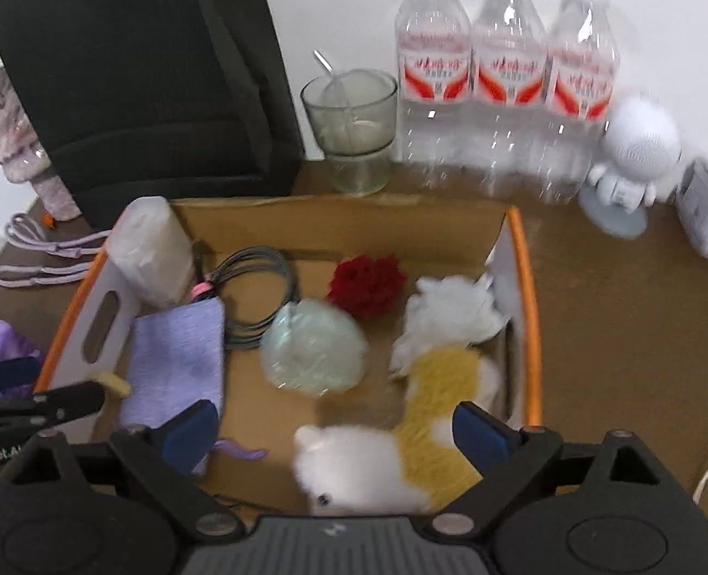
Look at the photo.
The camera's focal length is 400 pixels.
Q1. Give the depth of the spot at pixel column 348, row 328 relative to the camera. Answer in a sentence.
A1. That's 0.245 m.

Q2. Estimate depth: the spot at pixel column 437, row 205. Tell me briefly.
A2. 0.285 m or so.

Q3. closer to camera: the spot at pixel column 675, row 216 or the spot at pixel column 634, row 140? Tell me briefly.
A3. Going with the spot at pixel column 634, row 140.

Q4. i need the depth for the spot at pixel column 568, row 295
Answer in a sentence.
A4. It's 0.307 m away.

